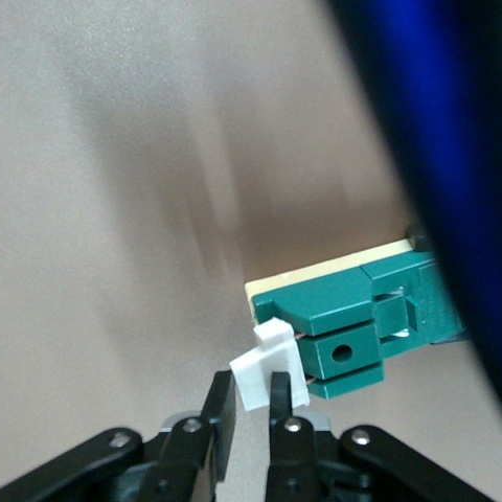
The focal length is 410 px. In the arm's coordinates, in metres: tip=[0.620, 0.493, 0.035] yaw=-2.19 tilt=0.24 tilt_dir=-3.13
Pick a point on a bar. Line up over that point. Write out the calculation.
Bar: pixel (272, 366)
Going straight down, the gripper lands at: (252, 399)
Error right in the picture ≈ 0.009 m
Error up in the picture ≈ 0.017 m
Picture right, in the arm's axes = (cos(yaw), sin(yaw)) = (cos(-2.19), sin(-2.19)) = (-0.580, -0.814)
Picture up, in the arm's axes = (-sin(yaw), cos(yaw)) = (0.814, -0.580)
Move = error right × picture right + error up × picture up = 0.009 × (-0.580, -0.814) + 0.017 × (0.814, -0.580) = (0.009, -0.017) m
Target = tip + move = (0.620, 0.493) + (0.009, -0.017) = (0.629, 0.476) m
Length of the move = √(0.009² + (-0.017)²) = 0.019 m
Lined up to begin with (within 0.02 m)? 0.019 < 0.02, so yes
